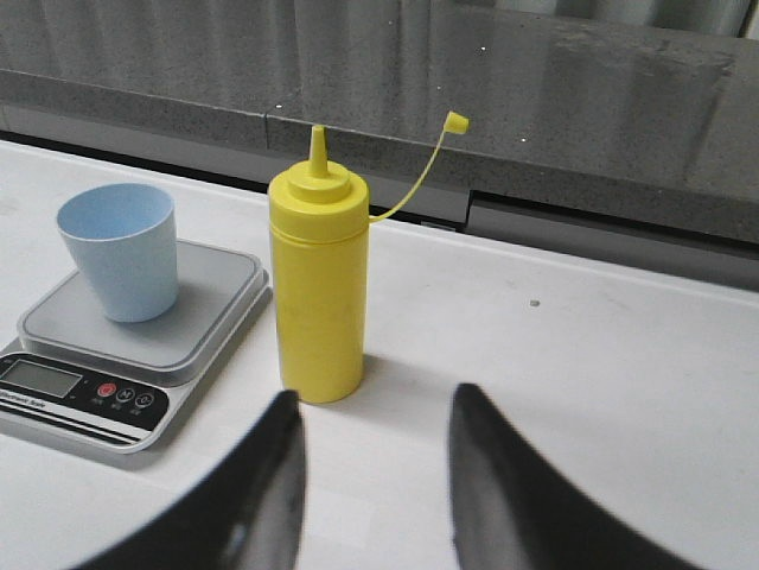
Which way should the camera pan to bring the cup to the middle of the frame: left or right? left
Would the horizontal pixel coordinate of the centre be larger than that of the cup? yes
